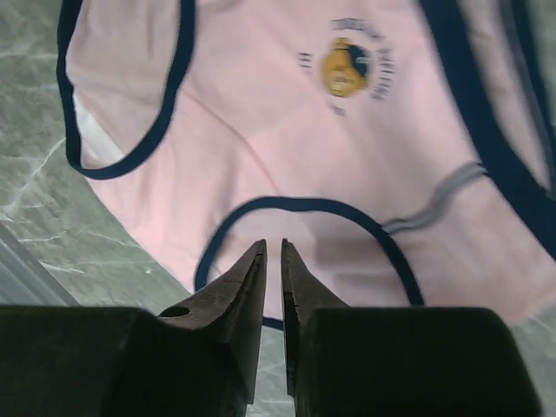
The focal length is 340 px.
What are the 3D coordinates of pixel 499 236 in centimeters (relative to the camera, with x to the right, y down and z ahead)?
(11.5, 1.6, 18.1)

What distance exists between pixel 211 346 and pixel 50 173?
0.619ft

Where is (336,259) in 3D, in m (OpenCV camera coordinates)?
(0.031, 0.031, 0.202)

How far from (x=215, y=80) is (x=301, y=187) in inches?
2.65

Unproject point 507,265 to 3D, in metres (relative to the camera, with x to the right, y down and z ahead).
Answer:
(0.124, 0.033, 0.188)

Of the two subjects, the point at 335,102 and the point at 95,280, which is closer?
the point at 335,102

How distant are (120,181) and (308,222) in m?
0.108

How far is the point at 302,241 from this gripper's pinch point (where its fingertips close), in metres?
0.051

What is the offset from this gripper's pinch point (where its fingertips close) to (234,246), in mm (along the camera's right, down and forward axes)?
(-25, 5, 54)

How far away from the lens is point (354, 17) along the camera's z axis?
14.3cm

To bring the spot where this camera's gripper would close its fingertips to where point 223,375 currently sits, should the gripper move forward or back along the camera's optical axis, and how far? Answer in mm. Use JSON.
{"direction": "back", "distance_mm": 71}

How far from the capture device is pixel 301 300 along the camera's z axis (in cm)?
8.4

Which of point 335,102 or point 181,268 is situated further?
point 181,268

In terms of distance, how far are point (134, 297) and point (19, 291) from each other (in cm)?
9.4

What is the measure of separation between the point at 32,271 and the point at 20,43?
0.157 m

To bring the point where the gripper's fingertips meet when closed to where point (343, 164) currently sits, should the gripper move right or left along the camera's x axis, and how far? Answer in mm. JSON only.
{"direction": "right", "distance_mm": 35}

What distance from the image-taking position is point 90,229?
8.53 inches

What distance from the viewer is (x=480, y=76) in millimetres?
146

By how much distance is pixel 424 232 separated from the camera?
0.609 feet

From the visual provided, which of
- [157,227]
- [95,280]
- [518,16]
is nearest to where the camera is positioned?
[518,16]

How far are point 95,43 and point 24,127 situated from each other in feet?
0.230

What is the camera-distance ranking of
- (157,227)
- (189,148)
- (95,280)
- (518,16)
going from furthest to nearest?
(95,280) > (157,227) > (189,148) > (518,16)

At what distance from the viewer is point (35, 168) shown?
0.200 metres

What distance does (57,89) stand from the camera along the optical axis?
17.5 cm

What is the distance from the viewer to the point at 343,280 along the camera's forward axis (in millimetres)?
208

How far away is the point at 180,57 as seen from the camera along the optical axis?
0.516 feet

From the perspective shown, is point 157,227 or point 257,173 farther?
point 157,227
